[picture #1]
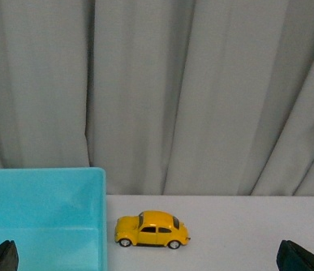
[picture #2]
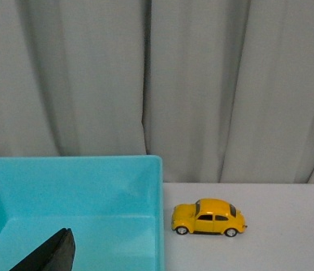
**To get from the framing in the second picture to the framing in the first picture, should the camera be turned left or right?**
right

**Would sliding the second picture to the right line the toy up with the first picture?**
no

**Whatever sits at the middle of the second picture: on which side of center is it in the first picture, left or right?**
left

